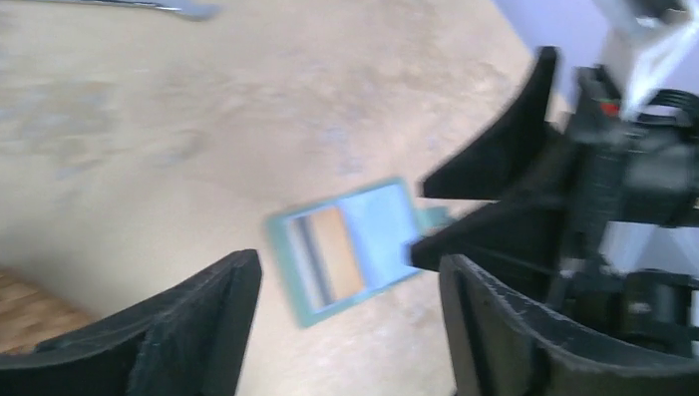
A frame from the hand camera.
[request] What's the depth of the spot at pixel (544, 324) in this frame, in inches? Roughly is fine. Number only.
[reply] 3
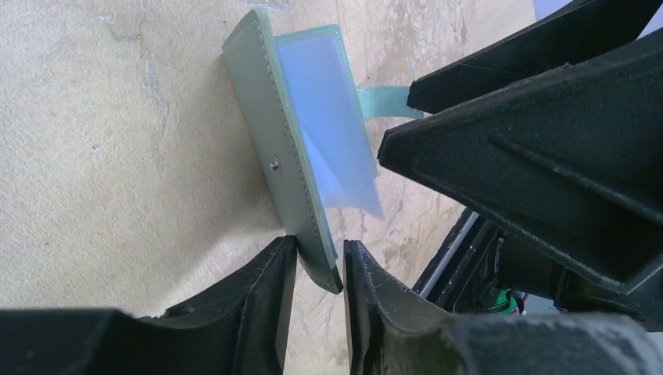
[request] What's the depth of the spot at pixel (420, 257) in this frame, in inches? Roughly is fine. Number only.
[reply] 12
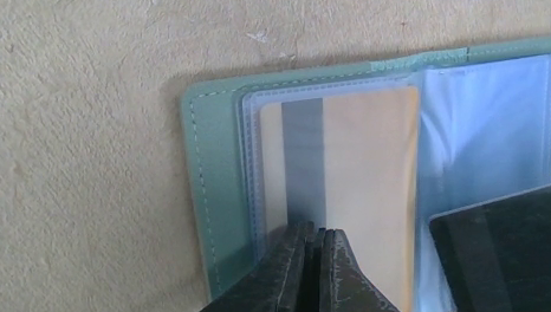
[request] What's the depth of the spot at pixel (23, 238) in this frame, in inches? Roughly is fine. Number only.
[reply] 5
